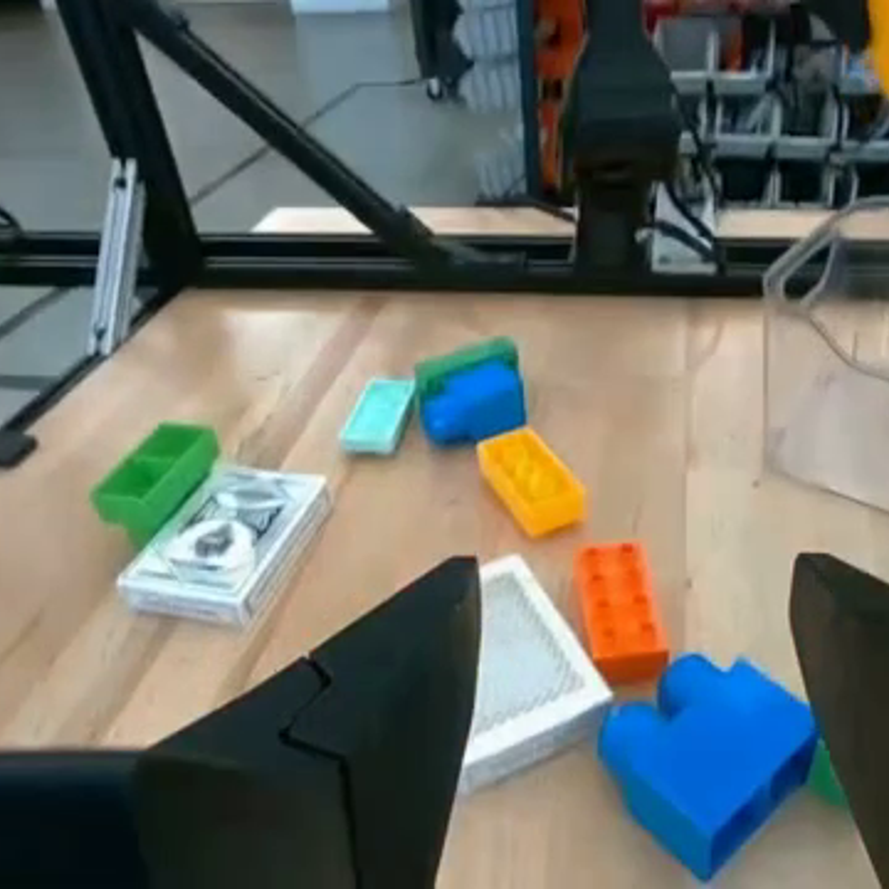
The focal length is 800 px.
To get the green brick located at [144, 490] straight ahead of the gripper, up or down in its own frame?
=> down
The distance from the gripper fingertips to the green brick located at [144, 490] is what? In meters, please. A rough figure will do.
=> 0.38
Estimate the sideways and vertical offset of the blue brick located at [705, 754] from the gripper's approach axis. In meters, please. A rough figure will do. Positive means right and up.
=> 0.04, -0.14
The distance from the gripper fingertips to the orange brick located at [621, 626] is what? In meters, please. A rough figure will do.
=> 0.23
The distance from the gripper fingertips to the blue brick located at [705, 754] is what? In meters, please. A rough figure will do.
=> 0.19
